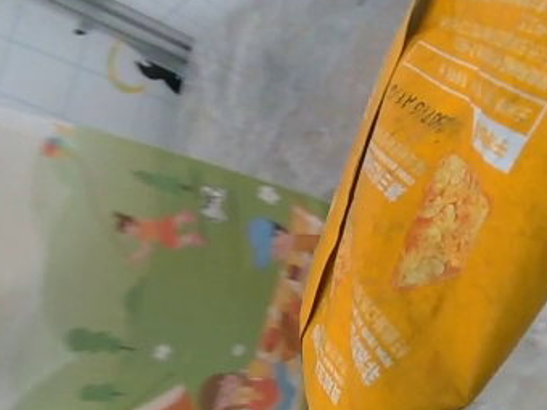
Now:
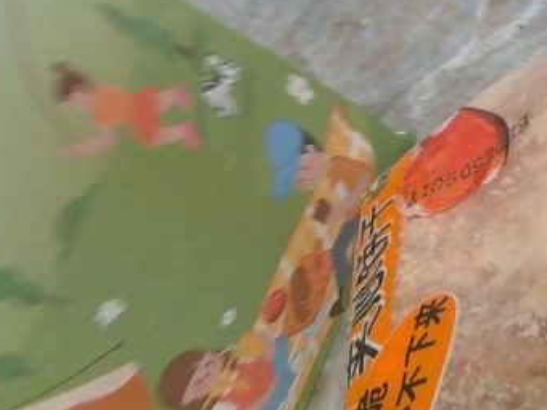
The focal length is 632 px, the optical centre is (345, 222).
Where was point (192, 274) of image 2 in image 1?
[209, 323]
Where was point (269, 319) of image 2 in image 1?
[267, 349]
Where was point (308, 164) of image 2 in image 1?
[279, 243]
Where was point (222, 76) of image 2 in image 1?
[214, 197]
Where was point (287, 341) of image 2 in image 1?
[284, 364]
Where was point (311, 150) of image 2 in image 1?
[280, 233]
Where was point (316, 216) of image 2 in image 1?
[290, 276]
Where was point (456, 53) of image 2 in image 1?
hidden
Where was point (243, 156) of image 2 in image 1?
[232, 245]
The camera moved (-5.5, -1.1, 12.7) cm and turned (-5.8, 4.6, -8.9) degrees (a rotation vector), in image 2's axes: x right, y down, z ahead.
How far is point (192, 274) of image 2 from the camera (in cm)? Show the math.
In image 1: (209, 323)
Lens distortion: small
Corrected for the turn = (209, 323) rotated by (5.8, -4.6, 8.9) degrees = (147, 234)
Shift in x = 147 - 192 = -45 px
Pixels from centre = 147 - 345 = -198 px
Depth = (focal length · move right - pixels from centre · move ahead) / shift = (632 · (-5.5) - (-198) · 12.7) / (-45) = (-3476 - (-2514.6)) / (-45) = -961.4 / (-45) = 21.4 cm
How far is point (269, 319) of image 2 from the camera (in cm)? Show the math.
In image 1: (267, 349)
Lens distortion: small
Corrected for the turn = (267, 349) rotated by (5.8, -4.6, 8.9) degrees = (203, 268)
Shift in x = 203 - 269 = -66 px
Pixels from centre = 203 - 345 = -142 px
Depth = (focal length · move right - pixels from centre · move ahead) / shift = (632 · (-5.5) - (-142) · 12.7) / (-66) = (-3476 - (-1803.4)) / (-66) = -1672.6 / (-66) = 25.3 cm
